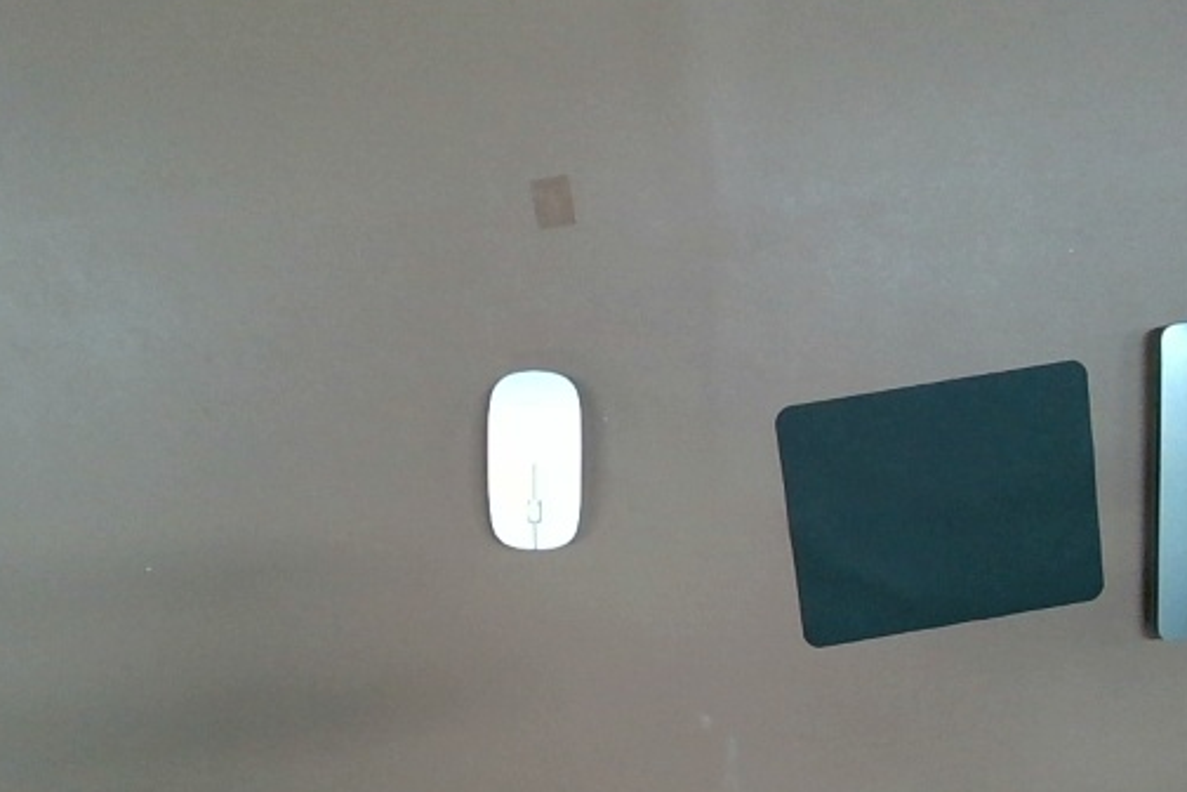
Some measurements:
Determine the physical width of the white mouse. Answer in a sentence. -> A gripper closing on the white mouse needs an opening of about 5.7cm.
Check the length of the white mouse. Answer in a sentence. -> The real-world length of the white mouse comes to approximately 11.0cm.
